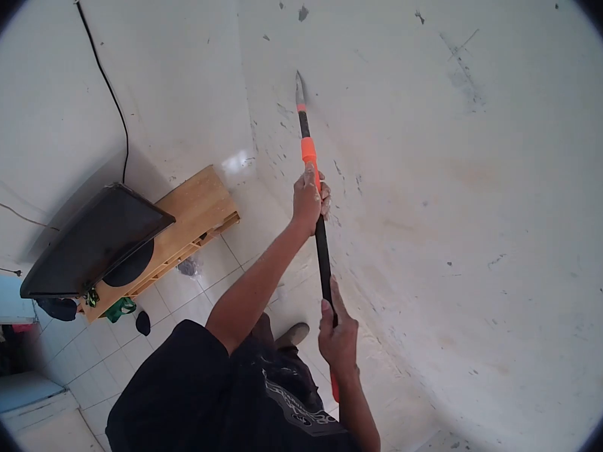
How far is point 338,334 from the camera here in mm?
358

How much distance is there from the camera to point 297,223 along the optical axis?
41.9 cm

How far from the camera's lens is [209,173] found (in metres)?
1.13

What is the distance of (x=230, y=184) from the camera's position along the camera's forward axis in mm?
1459

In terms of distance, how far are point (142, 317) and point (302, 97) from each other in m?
1.60

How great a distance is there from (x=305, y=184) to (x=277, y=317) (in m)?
1.09

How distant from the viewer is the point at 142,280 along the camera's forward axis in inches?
41.06

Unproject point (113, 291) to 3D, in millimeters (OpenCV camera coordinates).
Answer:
(-1067, 372, 952)

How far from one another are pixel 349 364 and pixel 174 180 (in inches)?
43.35

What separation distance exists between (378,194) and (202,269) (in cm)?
118.8

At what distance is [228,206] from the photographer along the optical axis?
1.13 metres

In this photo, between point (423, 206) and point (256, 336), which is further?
point (256, 336)

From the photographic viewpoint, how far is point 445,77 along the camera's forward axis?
206 millimetres

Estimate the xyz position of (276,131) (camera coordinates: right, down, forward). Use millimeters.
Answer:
(-95, -358, 828)

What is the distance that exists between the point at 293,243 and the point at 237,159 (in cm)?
100.8

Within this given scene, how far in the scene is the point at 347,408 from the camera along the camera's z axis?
33.1 centimetres

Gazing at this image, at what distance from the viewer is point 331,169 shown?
641 millimetres

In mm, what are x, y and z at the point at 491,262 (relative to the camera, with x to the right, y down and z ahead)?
(324, 61, 294)

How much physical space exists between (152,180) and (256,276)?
0.86 meters
